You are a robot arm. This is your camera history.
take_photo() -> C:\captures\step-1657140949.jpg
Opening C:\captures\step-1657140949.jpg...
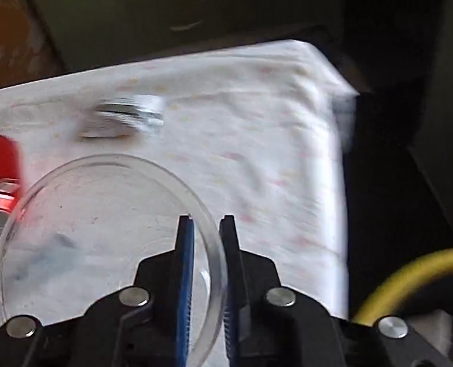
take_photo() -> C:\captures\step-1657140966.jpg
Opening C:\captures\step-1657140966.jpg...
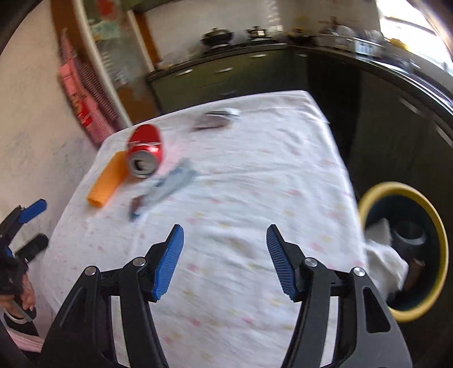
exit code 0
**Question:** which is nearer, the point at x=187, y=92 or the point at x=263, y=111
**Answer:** the point at x=263, y=111

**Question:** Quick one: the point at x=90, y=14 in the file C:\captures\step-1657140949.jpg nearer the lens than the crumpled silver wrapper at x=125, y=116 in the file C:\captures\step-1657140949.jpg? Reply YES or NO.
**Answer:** NO

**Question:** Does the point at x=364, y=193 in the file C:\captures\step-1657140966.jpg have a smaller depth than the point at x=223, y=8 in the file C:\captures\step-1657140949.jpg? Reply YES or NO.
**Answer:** YES

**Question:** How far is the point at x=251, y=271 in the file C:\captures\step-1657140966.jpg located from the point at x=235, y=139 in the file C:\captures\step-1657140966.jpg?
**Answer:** 22.4cm

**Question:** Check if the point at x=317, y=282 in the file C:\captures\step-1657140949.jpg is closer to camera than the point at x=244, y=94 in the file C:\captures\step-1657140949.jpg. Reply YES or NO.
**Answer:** YES

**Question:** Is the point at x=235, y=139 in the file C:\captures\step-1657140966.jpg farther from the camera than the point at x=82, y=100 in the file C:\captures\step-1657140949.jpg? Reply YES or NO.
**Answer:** NO

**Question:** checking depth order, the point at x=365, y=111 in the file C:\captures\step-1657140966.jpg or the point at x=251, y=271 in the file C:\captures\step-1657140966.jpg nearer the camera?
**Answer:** the point at x=251, y=271 in the file C:\captures\step-1657140966.jpg

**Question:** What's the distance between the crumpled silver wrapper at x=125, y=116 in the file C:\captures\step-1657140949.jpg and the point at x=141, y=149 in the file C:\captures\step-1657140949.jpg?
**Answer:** 4.3cm

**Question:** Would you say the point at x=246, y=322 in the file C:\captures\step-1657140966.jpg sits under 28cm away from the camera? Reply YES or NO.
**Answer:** YES

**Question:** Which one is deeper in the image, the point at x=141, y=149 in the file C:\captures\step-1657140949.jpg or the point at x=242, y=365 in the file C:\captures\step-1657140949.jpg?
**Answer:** the point at x=141, y=149 in the file C:\captures\step-1657140949.jpg

